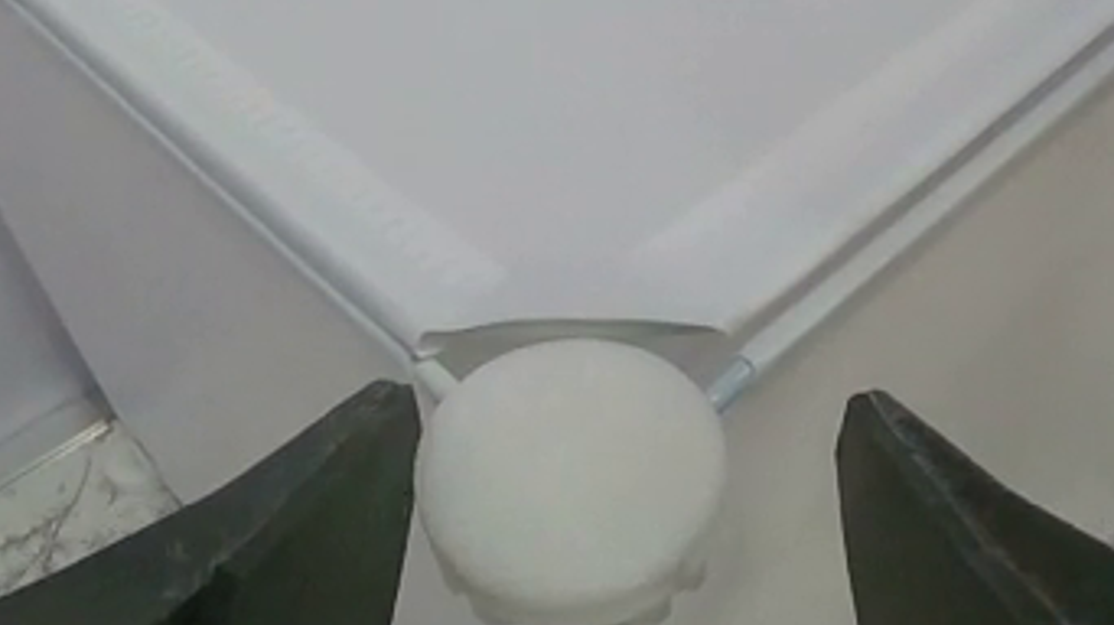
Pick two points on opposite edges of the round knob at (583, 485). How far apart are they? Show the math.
Actual size ≈ 3.4 cm
Opposite edges: (418, 485), (721, 485)
Apparent size = 721 − 418 = 303 px
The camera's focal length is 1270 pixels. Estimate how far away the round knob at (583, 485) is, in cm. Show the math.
Depth = focal length × actual size ÷ apparent size = 1270 × 3.4 ÷ 303 = 14.3 cm
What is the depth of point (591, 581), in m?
0.132
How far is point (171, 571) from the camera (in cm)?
9.0
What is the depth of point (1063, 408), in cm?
30.4
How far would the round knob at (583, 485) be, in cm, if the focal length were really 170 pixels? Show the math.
Depth = focal length × actual size ÷ apparent size = 170 × 3.4 ÷ 303 = 1.9 cm
